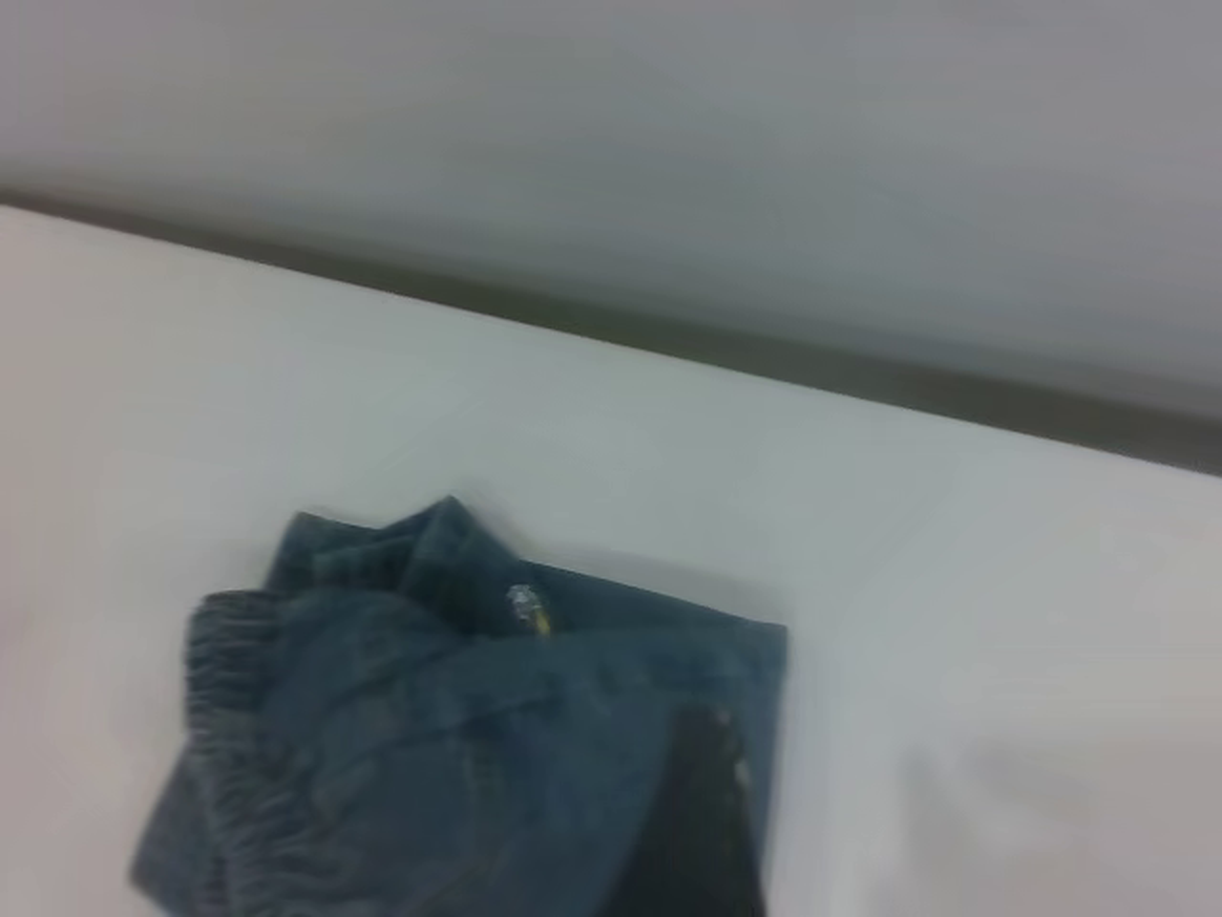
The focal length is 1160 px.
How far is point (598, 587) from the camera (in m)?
0.533
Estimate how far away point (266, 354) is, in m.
0.614
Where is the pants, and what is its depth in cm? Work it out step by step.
Pixel: (440, 765)
Endpoints: (186, 707), (778, 707)
Size in pixels = 778 − 186 = 592 px
True size ≈ 26.6 cm
Distance from the camera = focal length × true size ÷ size in pixels = 1160 × 26.6 ÷ 592 = 52.1 cm
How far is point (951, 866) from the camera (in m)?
0.454
